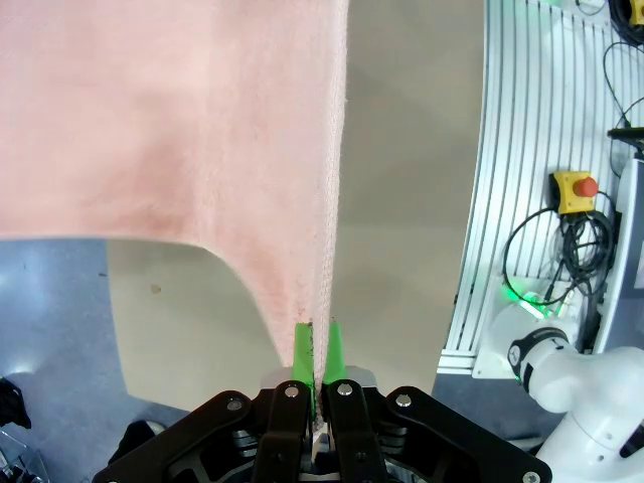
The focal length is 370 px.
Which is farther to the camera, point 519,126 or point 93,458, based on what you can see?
point 93,458

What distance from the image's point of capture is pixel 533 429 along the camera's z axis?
5.366 feet

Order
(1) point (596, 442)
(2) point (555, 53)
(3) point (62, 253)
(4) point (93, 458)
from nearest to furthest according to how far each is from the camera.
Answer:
(1) point (596, 442) → (2) point (555, 53) → (3) point (62, 253) → (4) point (93, 458)

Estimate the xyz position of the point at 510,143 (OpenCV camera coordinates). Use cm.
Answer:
(36.6, -20.0, 61.9)

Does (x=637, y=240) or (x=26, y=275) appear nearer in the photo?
(x=637, y=240)

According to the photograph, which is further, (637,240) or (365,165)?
(637,240)

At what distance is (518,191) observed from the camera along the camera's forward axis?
2.101 feet

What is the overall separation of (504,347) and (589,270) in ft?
0.882

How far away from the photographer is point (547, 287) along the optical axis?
667mm

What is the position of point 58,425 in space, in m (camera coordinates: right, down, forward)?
(-1.835, 1.247, 1.859)

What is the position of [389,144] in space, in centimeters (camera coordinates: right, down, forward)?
(10.0, -14.8, 50.7)

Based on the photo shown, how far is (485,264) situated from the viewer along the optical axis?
26.75 inches

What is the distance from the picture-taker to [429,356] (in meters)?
0.587

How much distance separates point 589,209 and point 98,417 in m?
2.534

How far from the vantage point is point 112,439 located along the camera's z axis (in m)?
1.837

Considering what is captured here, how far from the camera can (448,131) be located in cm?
49.7

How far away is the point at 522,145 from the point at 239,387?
70.5 cm

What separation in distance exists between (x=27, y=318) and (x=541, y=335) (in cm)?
244.3

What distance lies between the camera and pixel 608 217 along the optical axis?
24.95 inches

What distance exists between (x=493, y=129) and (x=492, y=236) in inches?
8.26

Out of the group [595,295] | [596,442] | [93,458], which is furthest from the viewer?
[93,458]

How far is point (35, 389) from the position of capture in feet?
5.905

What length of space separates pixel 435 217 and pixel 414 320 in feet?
0.555
